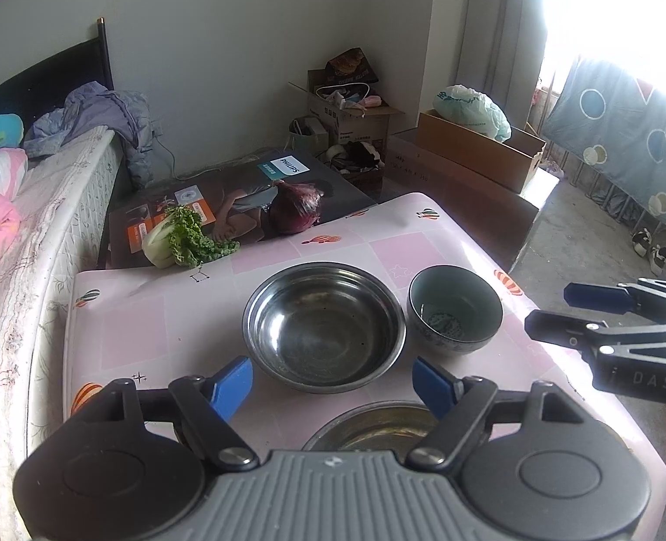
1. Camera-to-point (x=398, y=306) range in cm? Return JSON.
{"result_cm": 34.8}
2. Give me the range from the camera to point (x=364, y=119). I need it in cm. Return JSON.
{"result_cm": 147.7}
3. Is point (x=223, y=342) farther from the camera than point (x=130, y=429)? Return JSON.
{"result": true}
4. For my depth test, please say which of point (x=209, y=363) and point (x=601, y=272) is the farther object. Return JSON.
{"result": "point (x=601, y=272)"}
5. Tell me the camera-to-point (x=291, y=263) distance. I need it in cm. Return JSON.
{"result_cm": 45.3}
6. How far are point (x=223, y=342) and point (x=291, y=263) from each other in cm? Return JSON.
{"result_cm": 14.9}
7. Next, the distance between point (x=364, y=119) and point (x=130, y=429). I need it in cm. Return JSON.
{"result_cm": 163.1}
